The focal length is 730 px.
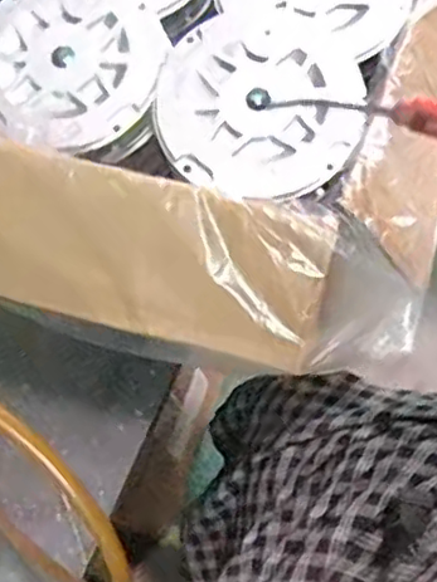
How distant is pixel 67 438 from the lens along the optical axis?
2.063ft

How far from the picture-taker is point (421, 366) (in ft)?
4.290

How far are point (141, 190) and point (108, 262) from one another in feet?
0.209

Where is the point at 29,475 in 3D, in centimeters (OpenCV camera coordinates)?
(-16.0, 15.8, 62.5)

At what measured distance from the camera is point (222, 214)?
1.522 feet

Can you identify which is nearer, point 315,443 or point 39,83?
point 39,83

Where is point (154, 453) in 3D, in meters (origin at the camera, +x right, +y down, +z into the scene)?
(-0.090, 0.229, 1.025)

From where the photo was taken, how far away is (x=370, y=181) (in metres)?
0.463

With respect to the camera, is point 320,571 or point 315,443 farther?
point 315,443

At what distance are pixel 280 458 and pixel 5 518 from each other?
0.230 metres

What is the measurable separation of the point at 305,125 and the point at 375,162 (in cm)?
5.6

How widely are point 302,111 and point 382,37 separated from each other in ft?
0.268

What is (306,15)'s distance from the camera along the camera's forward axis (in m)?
0.519

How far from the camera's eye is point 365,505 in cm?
50.4

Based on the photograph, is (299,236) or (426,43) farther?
(426,43)

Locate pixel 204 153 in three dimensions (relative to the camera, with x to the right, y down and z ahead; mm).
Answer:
(-8, -89, 487)

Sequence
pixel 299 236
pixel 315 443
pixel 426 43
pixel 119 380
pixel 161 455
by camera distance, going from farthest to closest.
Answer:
pixel 161 455 → pixel 119 380 → pixel 315 443 → pixel 426 43 → pixel 299 236

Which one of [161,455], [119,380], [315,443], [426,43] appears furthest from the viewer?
[161,455]

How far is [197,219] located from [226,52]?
12.2 cm

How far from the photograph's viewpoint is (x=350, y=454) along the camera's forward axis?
56.0 centimetres

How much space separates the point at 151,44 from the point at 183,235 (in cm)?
14.3

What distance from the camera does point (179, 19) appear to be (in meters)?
0.564

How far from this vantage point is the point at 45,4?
54.0 cm
